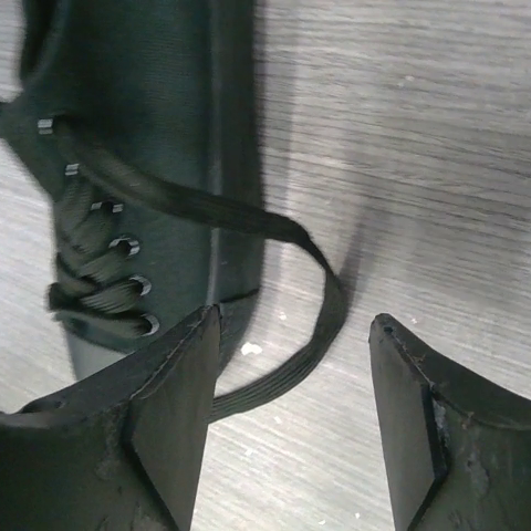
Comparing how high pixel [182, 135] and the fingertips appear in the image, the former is higher.
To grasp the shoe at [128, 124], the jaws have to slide left.
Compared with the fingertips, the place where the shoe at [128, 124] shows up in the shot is higher.
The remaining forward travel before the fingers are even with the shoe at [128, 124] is 4.0 centimeters.
